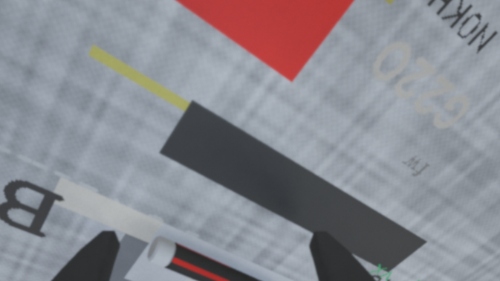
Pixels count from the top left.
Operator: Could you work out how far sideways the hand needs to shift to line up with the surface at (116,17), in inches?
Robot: left: 1.2
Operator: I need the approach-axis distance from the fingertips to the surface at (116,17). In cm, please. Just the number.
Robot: 2.6
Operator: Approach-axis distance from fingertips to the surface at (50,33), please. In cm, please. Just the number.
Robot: 2.3
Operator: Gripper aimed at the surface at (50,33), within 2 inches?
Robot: No.
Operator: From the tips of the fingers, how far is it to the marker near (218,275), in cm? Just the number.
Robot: 2.2
